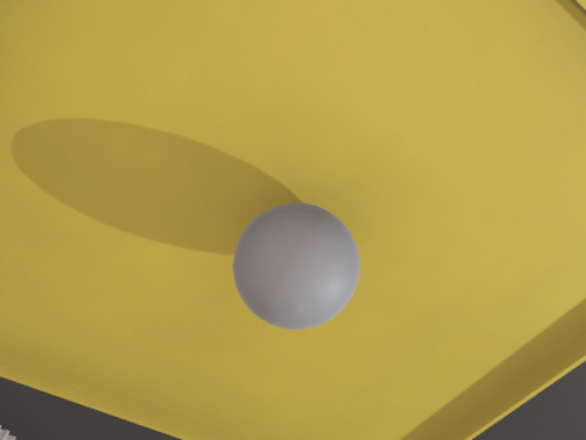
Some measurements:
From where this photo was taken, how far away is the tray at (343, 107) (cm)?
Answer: Around 17.0 cm.
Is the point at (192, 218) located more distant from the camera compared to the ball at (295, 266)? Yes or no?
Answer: Yes.
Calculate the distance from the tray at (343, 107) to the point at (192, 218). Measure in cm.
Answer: Around 6.9 cm.
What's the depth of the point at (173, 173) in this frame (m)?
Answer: Around 0.186 m.
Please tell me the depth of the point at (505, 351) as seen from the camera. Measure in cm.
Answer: Around 22.9 cm.
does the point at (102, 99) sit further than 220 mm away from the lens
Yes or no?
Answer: No.
